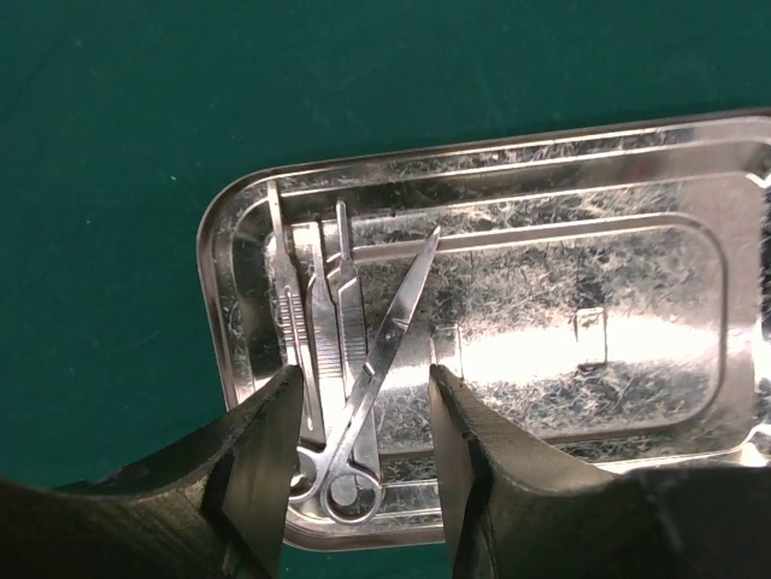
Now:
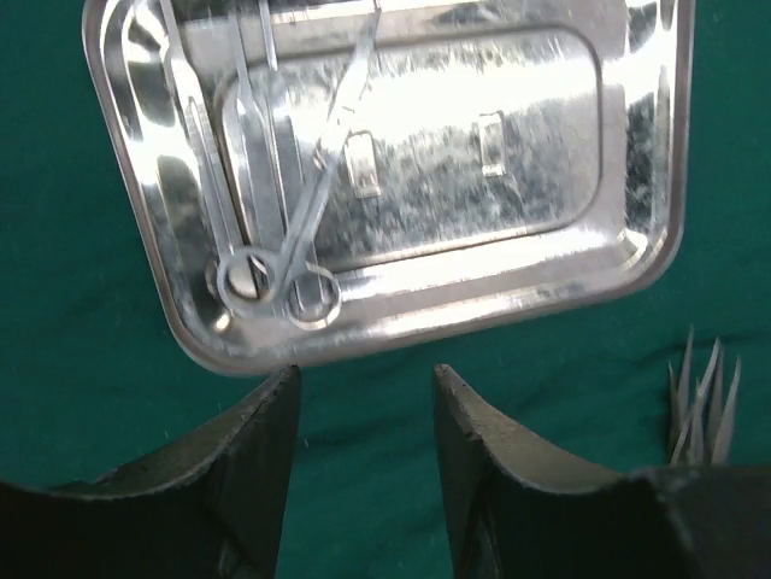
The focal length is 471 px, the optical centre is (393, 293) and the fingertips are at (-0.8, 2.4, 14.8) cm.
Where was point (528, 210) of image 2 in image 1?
[629, 408]
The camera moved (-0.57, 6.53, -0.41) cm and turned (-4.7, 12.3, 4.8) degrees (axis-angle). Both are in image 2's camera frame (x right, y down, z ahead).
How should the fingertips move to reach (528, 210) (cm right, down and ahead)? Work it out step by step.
In image 1: (629, 408)
Lens distortion: small
Corrected for the turn = (629, 408) rotated by (4.7, -12.3, -4.8) degrees = (517, 346)
Shift in y = 346 - 210 = 136 px
Pixels from centre = 346 - 293 = 53 px
Depth = (focal length × move down - pixels from centre × move ahead) / shift = (471 × 6.53 - 53 × (-0.41)) / 136 = (3075.63 - (-21.73)) / 136 = 3097.36 / 136 = 22.8 cm
Right of the camera = (x - centre x) × depth / focal length = (528 - 393) × 22.8 / 471 = 6.5 cm
Down from the camera = (y - centre y) × depth / focal length = (210 - 293) × 22.8 / 471 = -4.0 cm
Offset = (right, down, depth) - fingertips = (6.5, -4.0, 22.8) - (-0.8, 2.4, 14.8) = (7.3, -6.4, 8.0) cm
Between the fingers? no
